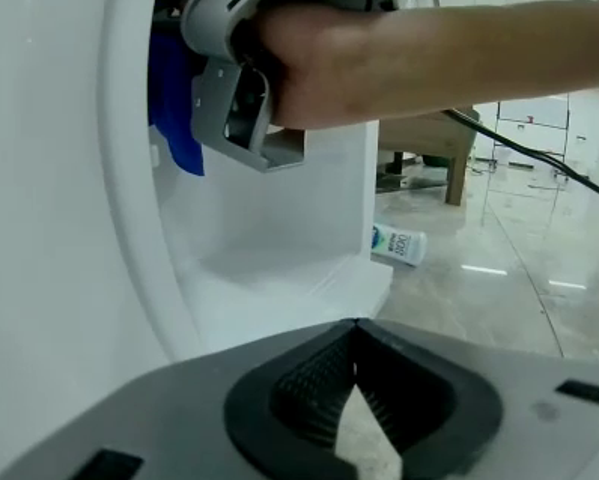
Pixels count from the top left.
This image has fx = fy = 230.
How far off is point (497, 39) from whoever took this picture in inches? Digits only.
2.5
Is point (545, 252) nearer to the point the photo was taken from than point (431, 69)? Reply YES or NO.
NO
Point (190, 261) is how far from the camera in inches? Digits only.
11.3
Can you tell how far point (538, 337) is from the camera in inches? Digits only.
7.9
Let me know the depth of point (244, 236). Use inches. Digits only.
13.5
